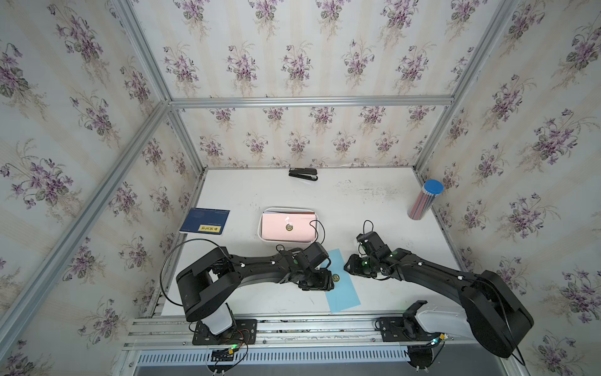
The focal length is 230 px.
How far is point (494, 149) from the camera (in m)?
0.808
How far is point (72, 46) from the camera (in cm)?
57.9
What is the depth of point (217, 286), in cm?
43.9
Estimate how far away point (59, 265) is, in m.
0.507
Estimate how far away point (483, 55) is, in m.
0.822
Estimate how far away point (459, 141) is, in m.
0.980
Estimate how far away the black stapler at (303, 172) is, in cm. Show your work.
True size ≈ 15.0 cm
Endpoints: (289, 169), (317, 174)
Apparent size = sqrt((317 - 289)^2 + (174 - 169)^2) = 28 px
Depth = focal length * true size / apparent size = 230 * 15.0 / 28 = 123.2 cm
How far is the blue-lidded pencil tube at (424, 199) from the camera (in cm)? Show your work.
True size ≈ 21.1 cm
Endpoints: (408, 218), (439, 180)
Apparent size = sqrt((439 - 408)^2 + (218 - 180)^2) = 49 px
Depth = focal length * true size / apparent size = 230 * 21.1 / 49 = 99.0 cm
